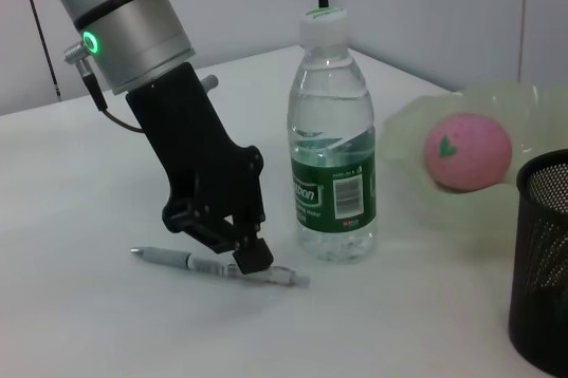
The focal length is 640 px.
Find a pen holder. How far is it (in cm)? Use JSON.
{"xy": [538, 314], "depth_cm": 34.5}
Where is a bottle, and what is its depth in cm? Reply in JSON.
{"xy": [331, 131], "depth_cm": 42.0}
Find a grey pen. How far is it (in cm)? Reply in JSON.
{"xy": [277, 276], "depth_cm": 45.9}
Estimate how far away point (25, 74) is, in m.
0.879
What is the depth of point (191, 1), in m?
0.908
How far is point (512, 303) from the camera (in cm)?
37.3
